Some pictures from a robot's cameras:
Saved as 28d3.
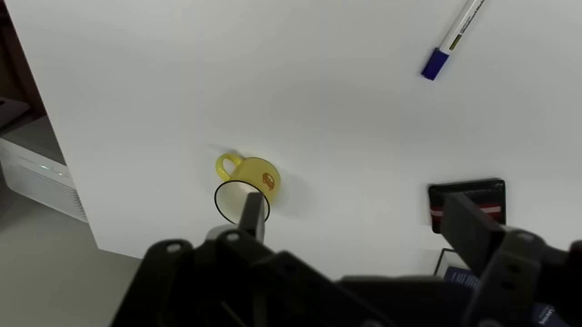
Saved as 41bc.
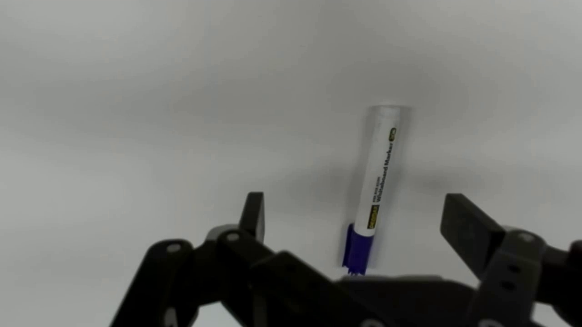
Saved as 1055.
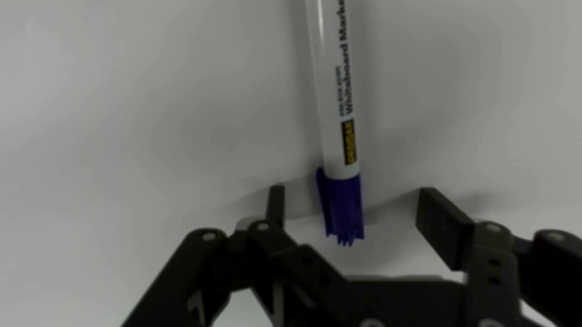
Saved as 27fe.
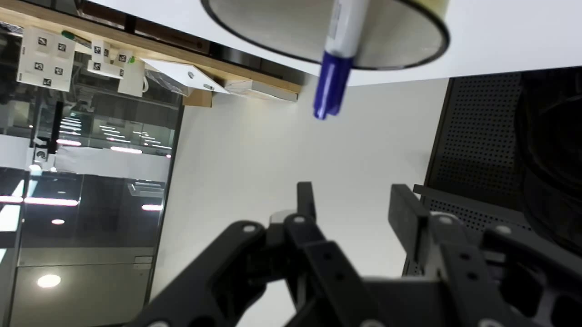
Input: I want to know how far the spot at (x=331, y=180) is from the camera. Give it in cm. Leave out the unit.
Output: 109.7
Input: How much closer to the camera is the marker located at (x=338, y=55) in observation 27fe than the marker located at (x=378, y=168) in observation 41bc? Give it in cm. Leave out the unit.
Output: 7.3
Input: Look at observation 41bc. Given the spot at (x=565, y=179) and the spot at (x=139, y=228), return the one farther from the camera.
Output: spot at (x=139, y=228)
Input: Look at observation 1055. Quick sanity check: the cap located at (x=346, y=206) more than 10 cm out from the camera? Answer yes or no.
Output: Yes
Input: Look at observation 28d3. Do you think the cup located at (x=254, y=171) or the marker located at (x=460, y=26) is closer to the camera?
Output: marker
